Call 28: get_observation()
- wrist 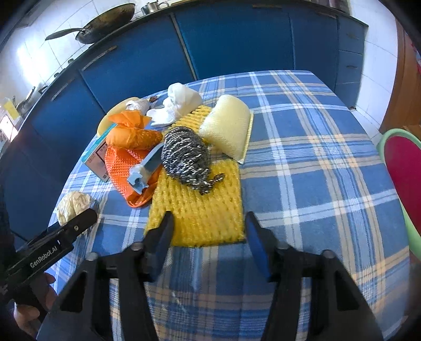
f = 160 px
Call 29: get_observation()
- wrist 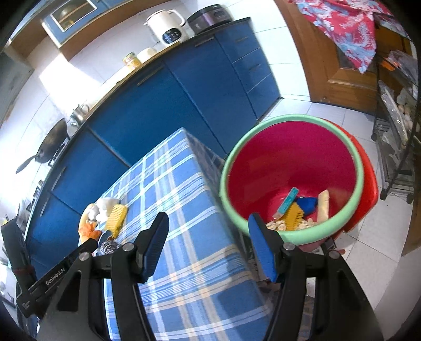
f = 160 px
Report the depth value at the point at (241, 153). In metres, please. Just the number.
0.316
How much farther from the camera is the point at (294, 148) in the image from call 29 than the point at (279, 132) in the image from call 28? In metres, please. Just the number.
0.146
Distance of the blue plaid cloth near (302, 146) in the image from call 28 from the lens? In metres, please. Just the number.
0.153
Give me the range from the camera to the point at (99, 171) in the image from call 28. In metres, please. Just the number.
0.195
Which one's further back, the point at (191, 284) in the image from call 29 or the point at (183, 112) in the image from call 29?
point at (183, 112) in the image from call 29
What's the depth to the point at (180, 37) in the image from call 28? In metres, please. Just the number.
0.396
